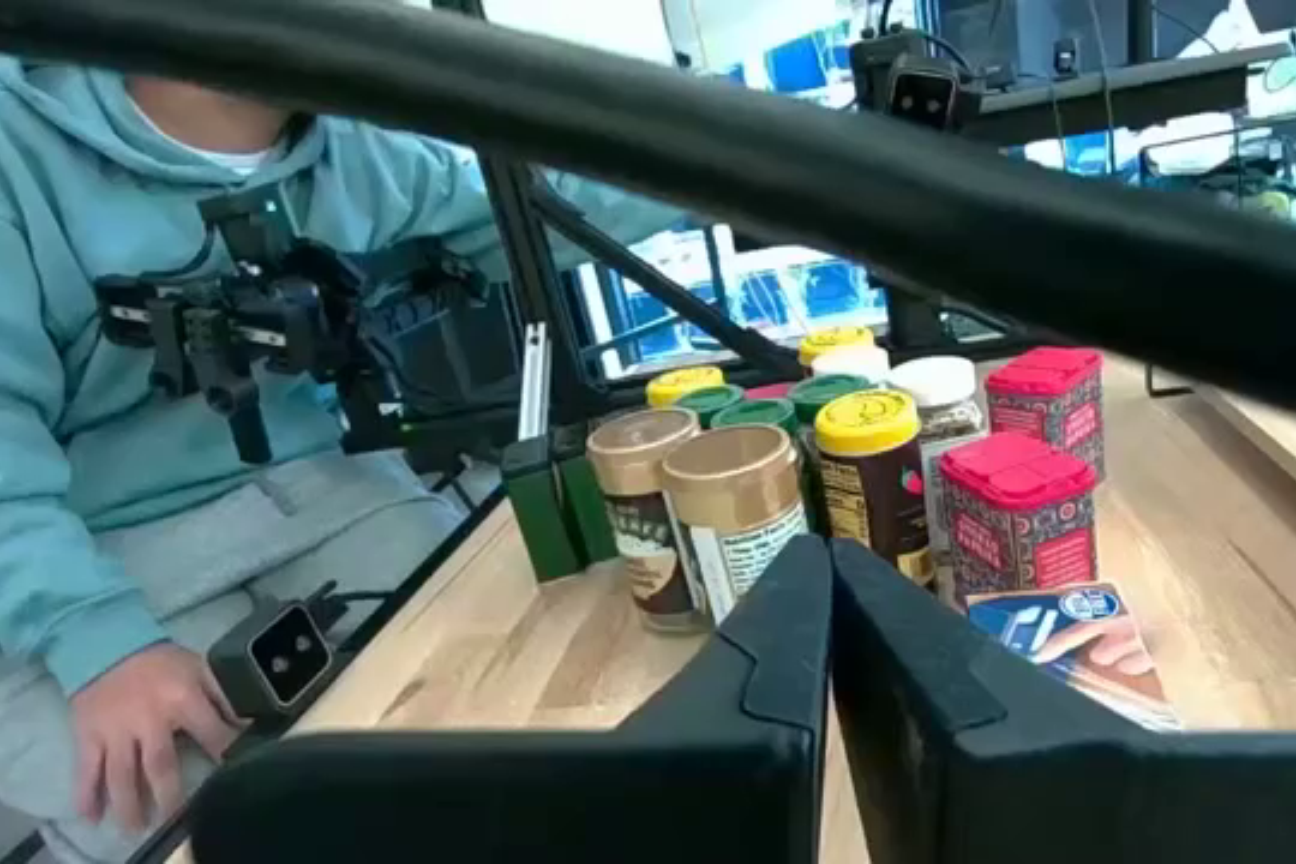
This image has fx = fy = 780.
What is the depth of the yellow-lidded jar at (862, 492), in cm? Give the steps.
Real size ≈ 4.5 cm
Edges: (826, 496), (922, 488)
Apparent size = √((922 − 826)² + (496 − 488)²) = 96 px
Depth = focal length × real size ÷ apparent size = 780 × 4.5 ÷ 96 = 36.6 cm
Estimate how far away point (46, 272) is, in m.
0.560
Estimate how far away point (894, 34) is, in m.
0.581
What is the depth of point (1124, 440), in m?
0.516
